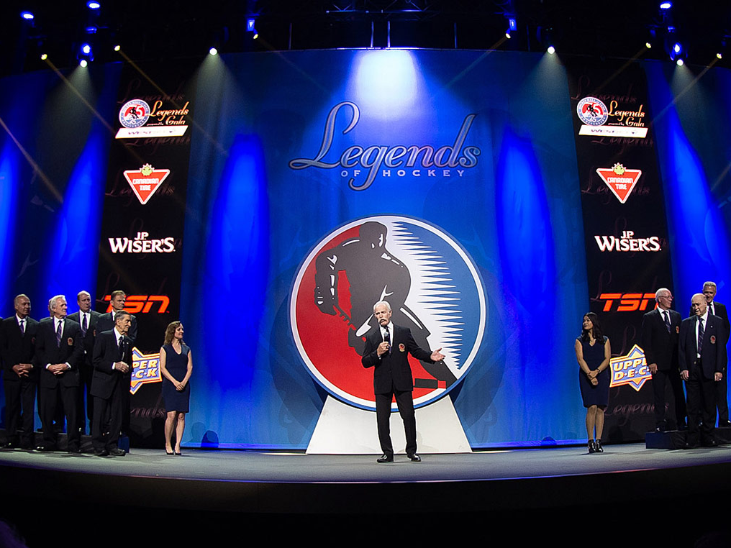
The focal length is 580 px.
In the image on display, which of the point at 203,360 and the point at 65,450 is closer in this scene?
the point at 65,450

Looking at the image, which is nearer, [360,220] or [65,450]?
[65,450]

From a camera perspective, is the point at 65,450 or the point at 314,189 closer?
the point at 65,450

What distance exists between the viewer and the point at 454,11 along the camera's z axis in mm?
7619

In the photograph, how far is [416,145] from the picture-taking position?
7.55 m

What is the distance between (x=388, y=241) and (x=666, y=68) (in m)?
4.74

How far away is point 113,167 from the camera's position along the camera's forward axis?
789 centimetres

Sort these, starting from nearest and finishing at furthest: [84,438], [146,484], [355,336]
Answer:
[146,484], [84,438], [355,336]

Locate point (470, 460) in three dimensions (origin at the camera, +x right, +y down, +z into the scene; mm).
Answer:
(1011, 1800, 5564)

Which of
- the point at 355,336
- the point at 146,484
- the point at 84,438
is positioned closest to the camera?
the point at 146,484

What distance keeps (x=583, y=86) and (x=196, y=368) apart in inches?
248

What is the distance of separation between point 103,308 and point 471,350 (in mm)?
4700

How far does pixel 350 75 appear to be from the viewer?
7.75m

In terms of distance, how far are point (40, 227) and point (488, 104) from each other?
6.22 m

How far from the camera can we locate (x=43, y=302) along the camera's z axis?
7749mm

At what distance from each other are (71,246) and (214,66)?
120 inches

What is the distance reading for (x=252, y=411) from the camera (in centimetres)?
710

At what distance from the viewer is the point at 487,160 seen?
7.51 meters

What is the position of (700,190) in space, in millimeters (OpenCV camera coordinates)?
(4548, -1129, 7749)

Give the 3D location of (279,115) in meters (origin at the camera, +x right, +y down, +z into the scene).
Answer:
(-1.13, -2.10, 7.69)

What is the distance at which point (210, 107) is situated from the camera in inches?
308

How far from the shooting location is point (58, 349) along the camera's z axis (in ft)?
20.1

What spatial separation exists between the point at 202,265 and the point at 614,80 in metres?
6.08
